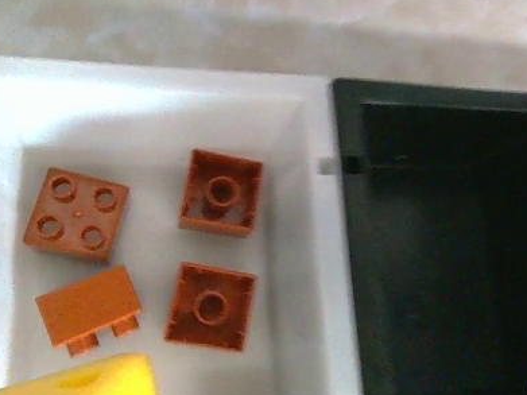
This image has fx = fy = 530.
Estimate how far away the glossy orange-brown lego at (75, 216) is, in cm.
20.9
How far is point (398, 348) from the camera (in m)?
0.259
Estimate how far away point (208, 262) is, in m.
0.240
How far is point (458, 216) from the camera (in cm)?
29.0
